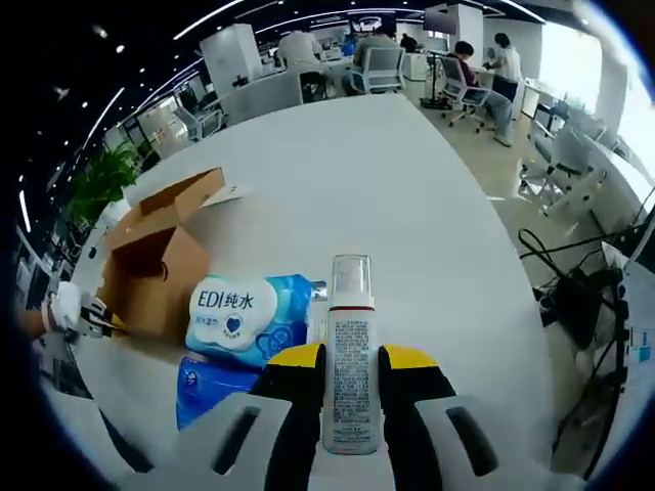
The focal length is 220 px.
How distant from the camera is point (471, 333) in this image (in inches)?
7.20

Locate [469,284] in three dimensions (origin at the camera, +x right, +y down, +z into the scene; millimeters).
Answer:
(146, 39, 214)

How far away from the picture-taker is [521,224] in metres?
1.103

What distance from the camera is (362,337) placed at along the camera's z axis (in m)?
0.101

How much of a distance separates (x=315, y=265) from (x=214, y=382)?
175mm

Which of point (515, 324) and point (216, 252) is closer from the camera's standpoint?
point (515, 324)

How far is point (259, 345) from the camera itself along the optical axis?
15.2 centimetres

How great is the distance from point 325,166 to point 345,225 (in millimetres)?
159

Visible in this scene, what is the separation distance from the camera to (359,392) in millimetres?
86

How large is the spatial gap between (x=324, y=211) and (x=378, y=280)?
0.135 meters

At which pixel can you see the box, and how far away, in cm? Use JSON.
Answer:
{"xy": [155, 271], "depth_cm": 29.4}

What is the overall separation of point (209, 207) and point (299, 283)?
32.5 cm

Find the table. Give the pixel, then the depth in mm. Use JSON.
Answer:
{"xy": [410, 205], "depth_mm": 295}

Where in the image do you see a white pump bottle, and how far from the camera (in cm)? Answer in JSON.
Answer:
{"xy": [350, 307], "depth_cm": 11.0}

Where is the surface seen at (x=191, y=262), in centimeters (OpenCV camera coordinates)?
(-22.0, 1.7, 26.5)

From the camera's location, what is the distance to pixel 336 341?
0.332 feet

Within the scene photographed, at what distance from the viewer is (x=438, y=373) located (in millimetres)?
75

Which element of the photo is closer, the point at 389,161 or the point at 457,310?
the point at 457,310

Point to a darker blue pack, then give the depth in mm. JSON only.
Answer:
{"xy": [211, 384], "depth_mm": 135}

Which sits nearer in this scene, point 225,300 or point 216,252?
point 225,300

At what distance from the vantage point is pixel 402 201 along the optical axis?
302 millimetres

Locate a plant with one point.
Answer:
(102, 179)
